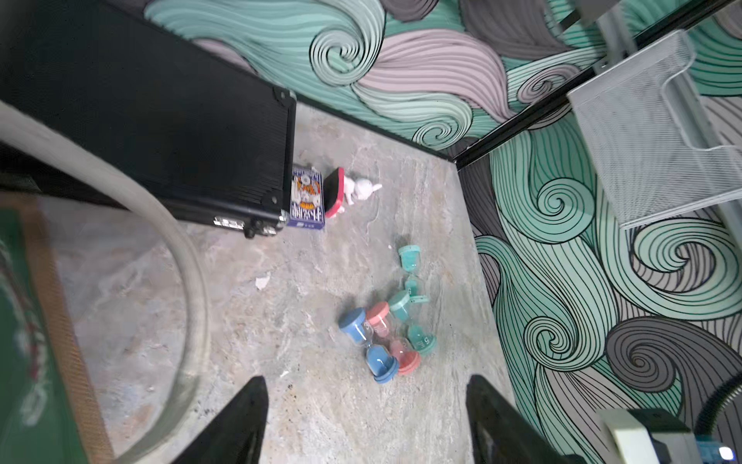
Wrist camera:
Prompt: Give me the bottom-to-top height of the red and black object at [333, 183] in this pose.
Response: I'd say 5.1 cm.

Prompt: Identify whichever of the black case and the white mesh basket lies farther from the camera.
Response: The white mesh basket is further away.

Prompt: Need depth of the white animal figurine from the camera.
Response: About 46.0 cm.

